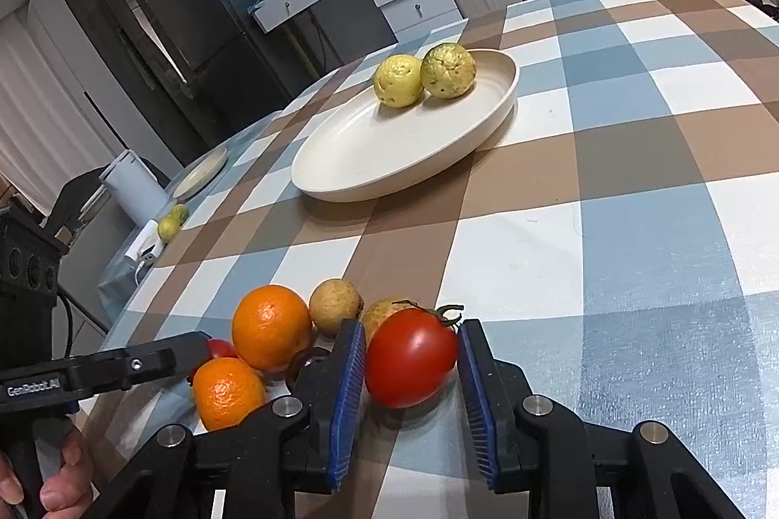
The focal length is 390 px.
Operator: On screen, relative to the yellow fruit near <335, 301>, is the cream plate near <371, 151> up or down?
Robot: up
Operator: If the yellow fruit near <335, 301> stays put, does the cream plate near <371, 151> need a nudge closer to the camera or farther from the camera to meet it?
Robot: closer
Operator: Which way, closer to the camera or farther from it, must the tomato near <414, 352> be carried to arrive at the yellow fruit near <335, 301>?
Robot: farther
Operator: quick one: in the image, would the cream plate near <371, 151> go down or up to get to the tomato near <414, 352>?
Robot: down
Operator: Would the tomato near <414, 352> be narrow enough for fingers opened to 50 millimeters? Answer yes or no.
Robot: Yes
